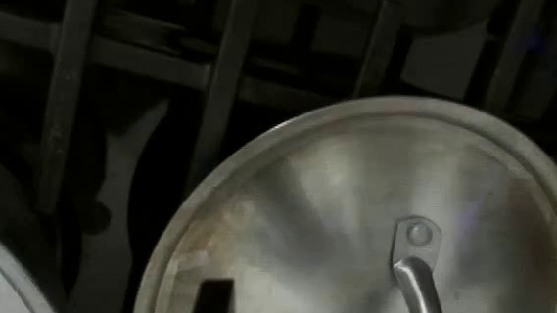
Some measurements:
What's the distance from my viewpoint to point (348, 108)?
25.0 centimeters

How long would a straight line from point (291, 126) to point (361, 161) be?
3.1 centimeters

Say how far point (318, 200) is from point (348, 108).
3.5 centimeters

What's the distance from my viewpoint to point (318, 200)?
26.0 centimeters

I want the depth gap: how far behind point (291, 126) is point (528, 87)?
3.9 centimeters

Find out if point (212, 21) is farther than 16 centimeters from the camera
yes

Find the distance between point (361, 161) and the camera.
26.0 centimeters

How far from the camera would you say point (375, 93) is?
26.6 centimeters

